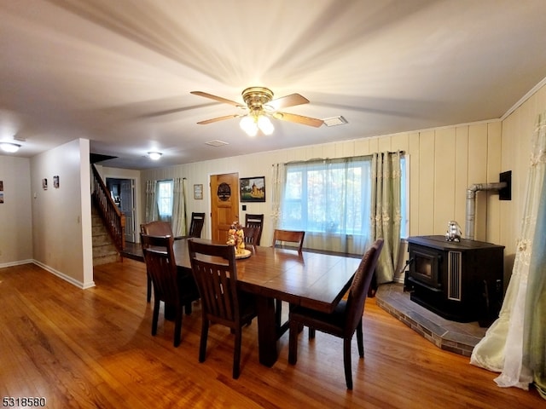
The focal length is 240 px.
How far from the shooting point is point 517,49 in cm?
148

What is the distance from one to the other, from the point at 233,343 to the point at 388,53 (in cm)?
262

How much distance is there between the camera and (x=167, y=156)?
4.98 meters

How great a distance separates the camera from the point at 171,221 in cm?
629

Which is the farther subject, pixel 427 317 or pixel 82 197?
pixel 82 197

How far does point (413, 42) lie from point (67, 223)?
5.03 metres

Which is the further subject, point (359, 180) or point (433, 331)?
point (359, 180)

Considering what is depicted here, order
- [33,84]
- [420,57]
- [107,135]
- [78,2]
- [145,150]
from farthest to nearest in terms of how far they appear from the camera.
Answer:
[145,150] > [107,135] > [33,84] > [420,57] > [78,2]

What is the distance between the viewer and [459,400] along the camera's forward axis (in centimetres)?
155

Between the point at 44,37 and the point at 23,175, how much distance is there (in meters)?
5.37

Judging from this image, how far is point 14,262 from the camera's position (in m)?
4.88

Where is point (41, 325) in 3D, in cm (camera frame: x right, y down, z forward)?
(-248, 129, 253)

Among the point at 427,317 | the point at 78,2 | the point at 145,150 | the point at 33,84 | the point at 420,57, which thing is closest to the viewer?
the point at 78,2

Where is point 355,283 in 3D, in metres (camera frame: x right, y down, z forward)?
(0.58, 0.55, 1.66)

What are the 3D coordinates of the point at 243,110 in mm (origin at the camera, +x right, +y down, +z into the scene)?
(-309, -991, 2490)

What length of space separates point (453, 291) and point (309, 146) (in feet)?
9.39

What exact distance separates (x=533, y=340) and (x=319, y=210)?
109 inches

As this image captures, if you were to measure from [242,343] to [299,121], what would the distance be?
2081 millimetres

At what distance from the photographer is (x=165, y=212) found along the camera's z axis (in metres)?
6.56

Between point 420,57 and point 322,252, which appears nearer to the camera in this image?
point 420,57

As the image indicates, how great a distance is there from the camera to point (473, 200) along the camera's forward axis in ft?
9.34

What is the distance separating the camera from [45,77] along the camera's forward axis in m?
1.77

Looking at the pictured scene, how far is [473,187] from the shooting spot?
9.32 ft
